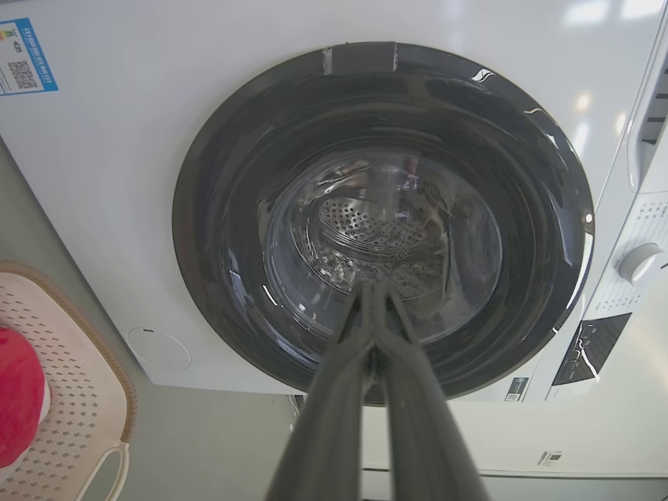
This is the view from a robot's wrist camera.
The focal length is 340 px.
### What is the depth value of the basket seen at <71, 362>? Reply in plain English.
I'd say 38.8 cm.

### Estimate the camera's range to the surface at <62, 77>. Reply in plain English.
I'd say 34.4 cm.

### distance camera the surface at <269, 198>
Reply in plain English.
38.3 cm or so.

### Is the surface at <559, 122> more distant from the camera than 50 cm? Write 1 for yes and 0 for no.
0

### How far from the camera would you say the surface at <48, 198> is? Reply in plain English.
It's about 43.1 cm away.

